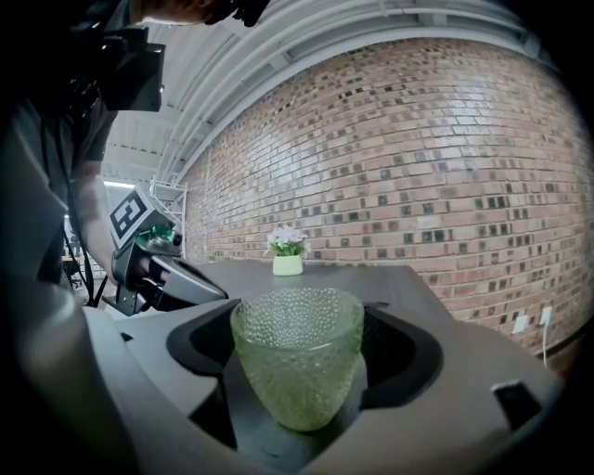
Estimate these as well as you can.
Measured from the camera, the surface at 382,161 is 22 inches away.
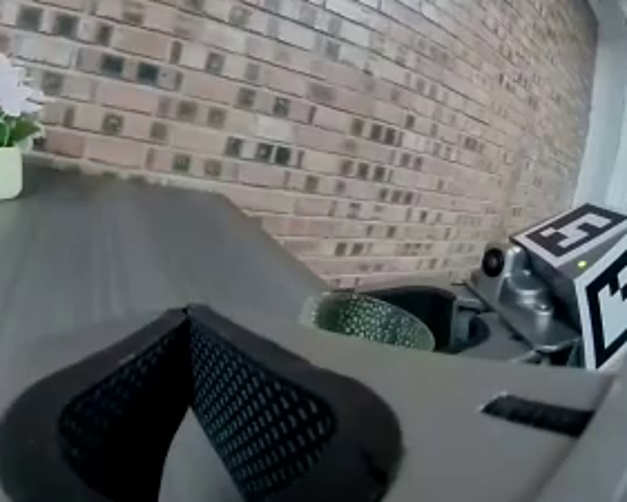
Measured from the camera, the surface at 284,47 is 28 inches away.
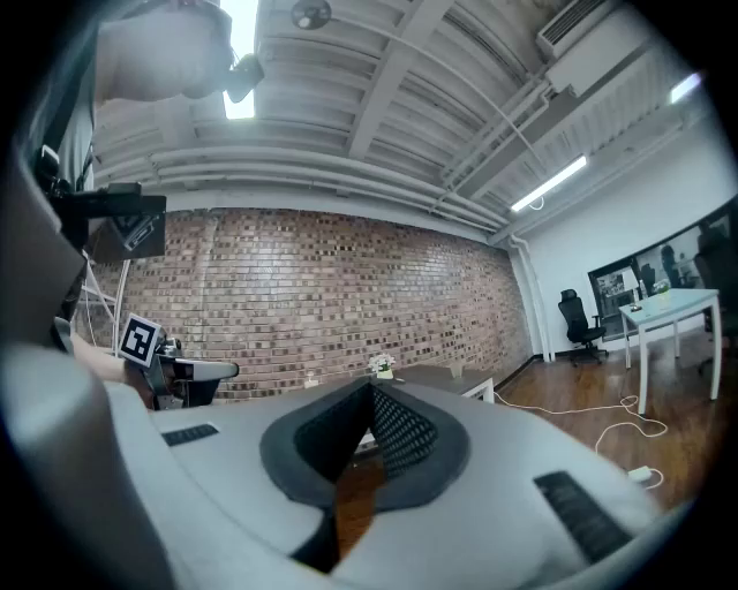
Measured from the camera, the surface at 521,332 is 102 inches away.
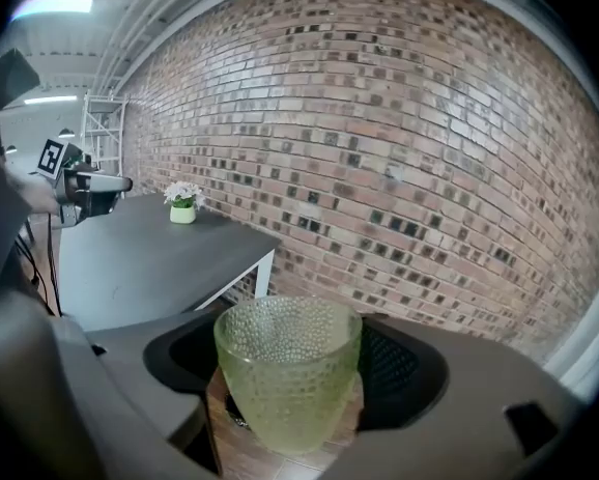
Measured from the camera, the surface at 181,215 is 25 inches away.
